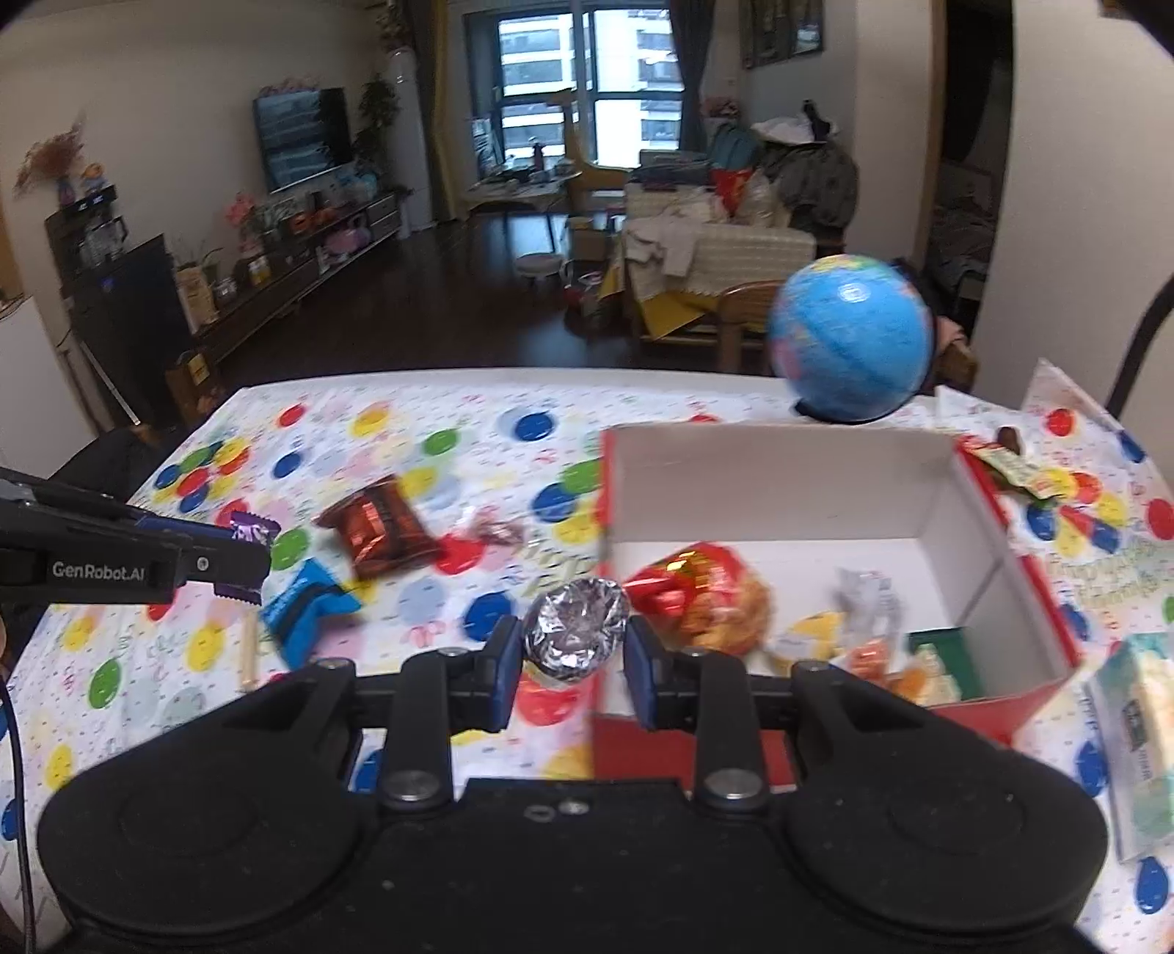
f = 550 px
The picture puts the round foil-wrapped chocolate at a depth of 14 cm.
